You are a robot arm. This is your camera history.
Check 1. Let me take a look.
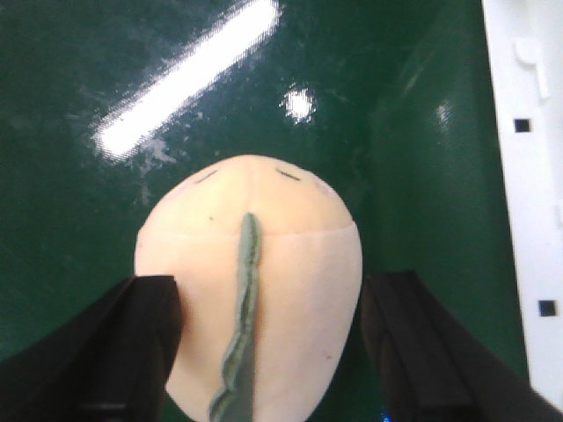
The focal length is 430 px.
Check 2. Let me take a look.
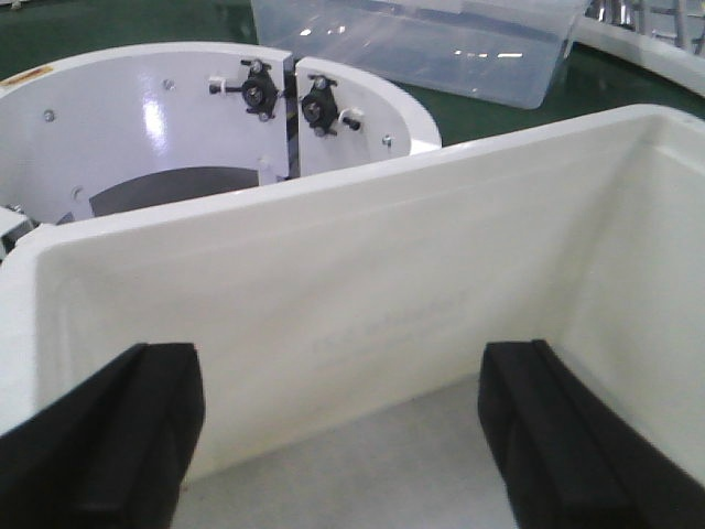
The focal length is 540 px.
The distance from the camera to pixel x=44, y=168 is 85.6 cm.
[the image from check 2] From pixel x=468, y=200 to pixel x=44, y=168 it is 76.2 cm.
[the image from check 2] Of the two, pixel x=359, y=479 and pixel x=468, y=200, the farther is pixel x=359, y=479.
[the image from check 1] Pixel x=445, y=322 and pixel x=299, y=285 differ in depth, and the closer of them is pixel x=445, y=322.
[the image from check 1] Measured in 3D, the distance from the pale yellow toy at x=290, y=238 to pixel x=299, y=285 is 1.3 cm.
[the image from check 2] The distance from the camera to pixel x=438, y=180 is 30.0 cm.
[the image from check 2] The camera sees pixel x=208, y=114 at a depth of 98.5 cm.
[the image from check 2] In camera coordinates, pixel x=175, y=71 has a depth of 93.3 cm.
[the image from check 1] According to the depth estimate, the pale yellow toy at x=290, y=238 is 12.2 cm from the camera.
